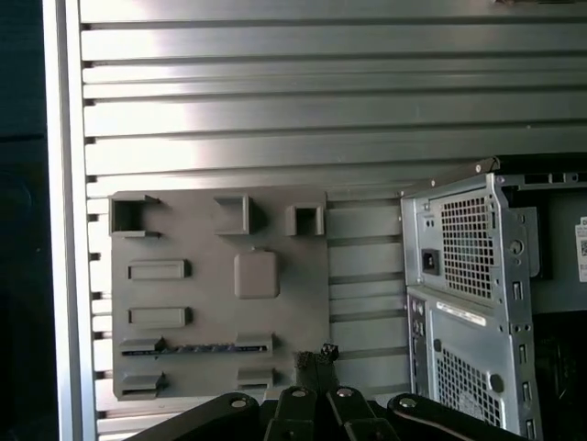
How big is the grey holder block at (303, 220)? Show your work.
Physical size ≈ 3.6 cm
Opposite edges: (285, 220), (323, 220)
Size in the image = 323 − 285 = 38 px
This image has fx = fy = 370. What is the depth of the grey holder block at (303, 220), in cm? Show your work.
Depth = focal length × physical size ÷ size in the image = 370 × 3.6 ÷ 38 = 35.1 cm
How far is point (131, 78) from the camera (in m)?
0.38
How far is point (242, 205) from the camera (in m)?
0.37
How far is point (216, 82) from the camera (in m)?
0.38
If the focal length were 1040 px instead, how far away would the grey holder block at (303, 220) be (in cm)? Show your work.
Depth = focal length × physical size ÷ size in the image = 1040 × 3.6 ÷ 38 = 98.5 cm
